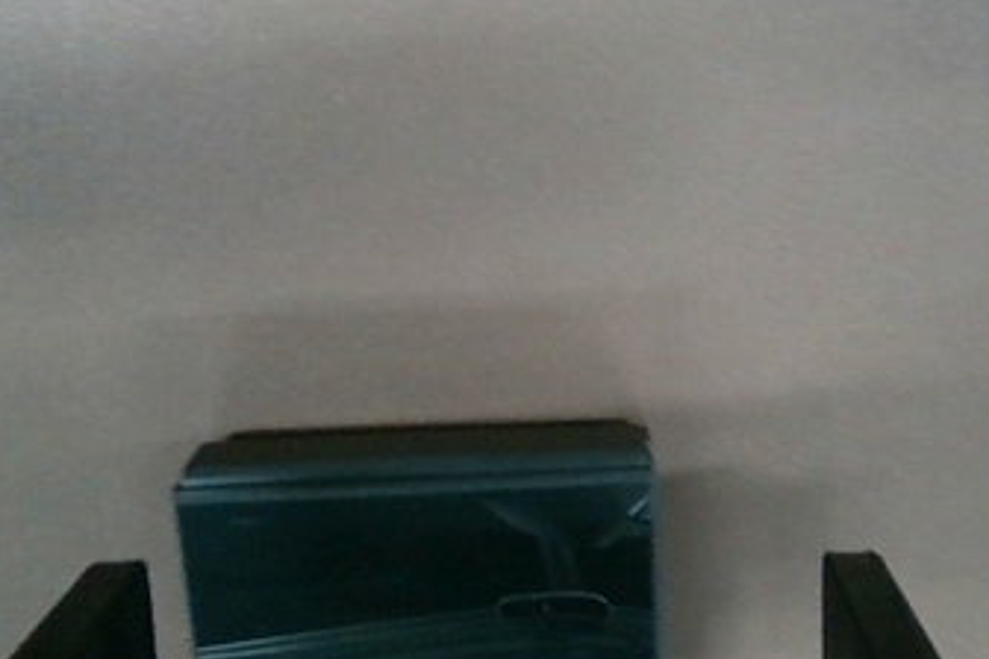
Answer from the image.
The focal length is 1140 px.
From the jaws, how far left or right is the phone at (425, 628) (cm)?
left by 0.8 cm
Estimate the distance from the camera to the phone at (425, 628).
A) 15.7 cm
B) 22.5 cm
A) 15.7 cm
